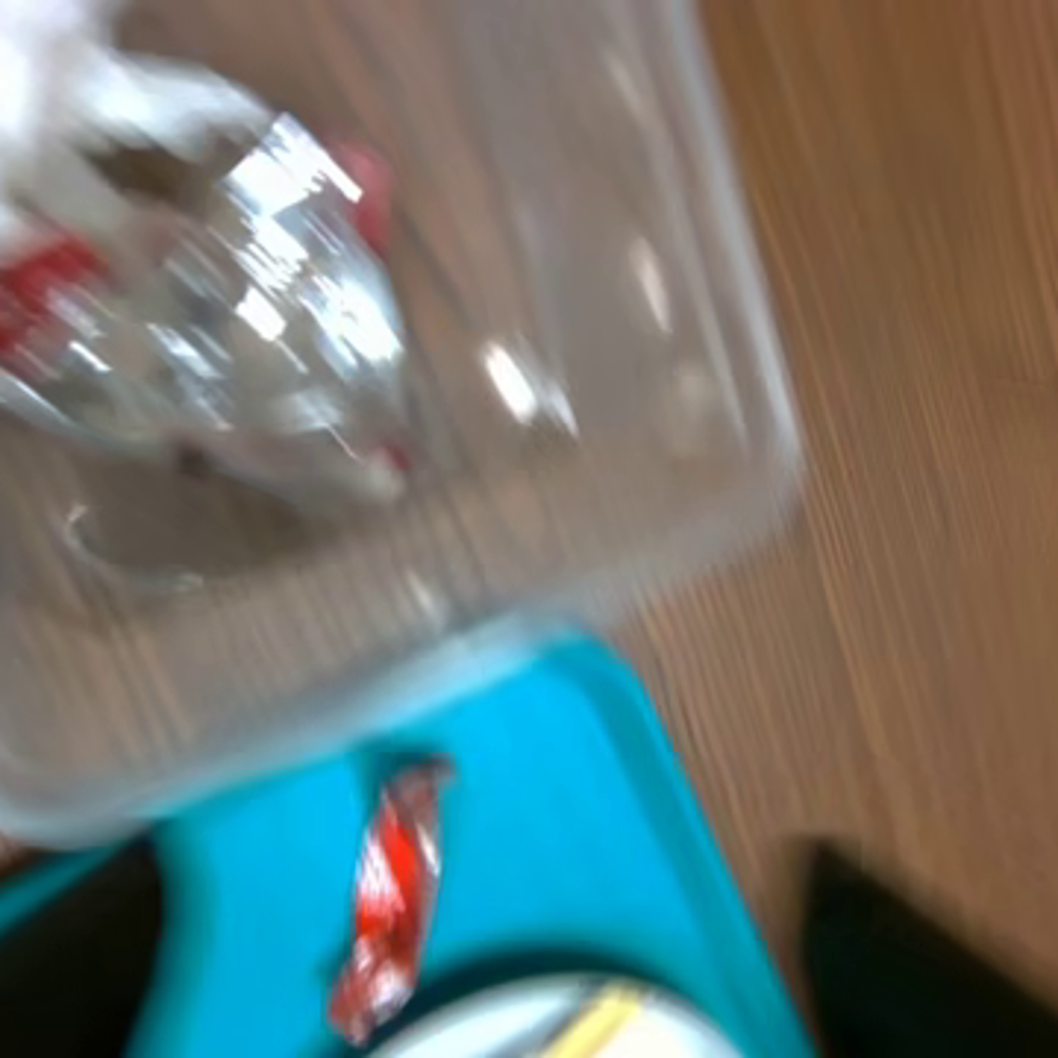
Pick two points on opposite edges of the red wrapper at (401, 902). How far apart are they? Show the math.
Actual span ≈ 2.4 cm
Endpoints: (355, 893), (430, 908)
Span in the image = √((430 − 355)² + (908 − 893)²) = 76 px
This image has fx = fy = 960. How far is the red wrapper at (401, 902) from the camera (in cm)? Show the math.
Distance = focal length × actual span ÷ span in the image = 960 × 2.4 ÷ 76 = 30.3 cm
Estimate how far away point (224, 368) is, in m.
0.230
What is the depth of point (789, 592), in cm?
33.3
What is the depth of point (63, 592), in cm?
26.4
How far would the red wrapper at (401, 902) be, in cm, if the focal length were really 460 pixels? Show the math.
Distance = focal length × actual span ÷ span in the image = 460 × 2.4 ÷ 76 = 14.5 cm
